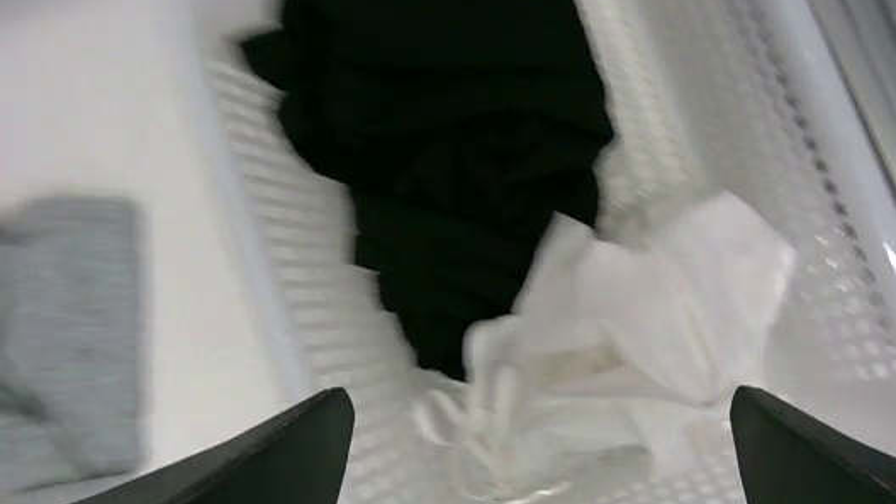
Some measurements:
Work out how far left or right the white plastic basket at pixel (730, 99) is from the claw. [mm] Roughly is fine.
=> right by 95 millimeters
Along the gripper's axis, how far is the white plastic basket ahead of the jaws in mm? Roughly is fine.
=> 219 millimeters
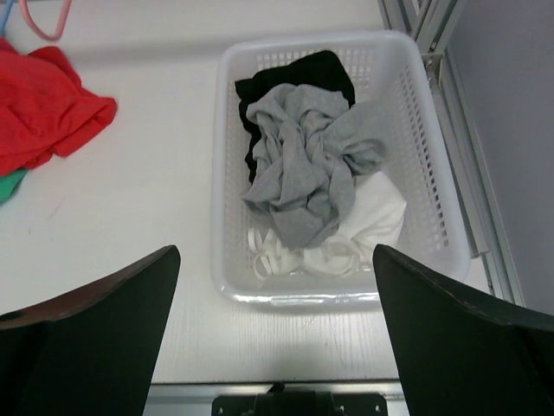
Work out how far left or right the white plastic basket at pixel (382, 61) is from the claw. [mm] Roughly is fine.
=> right by 148 millimeters
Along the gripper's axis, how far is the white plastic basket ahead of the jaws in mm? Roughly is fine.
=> 384 millimeters
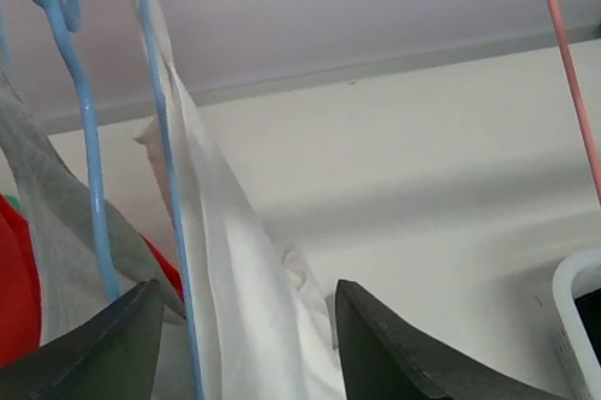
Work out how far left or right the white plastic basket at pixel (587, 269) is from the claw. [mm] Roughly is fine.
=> right by 267 millimeters
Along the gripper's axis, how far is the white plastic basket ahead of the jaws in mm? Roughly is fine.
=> 171 millimeters
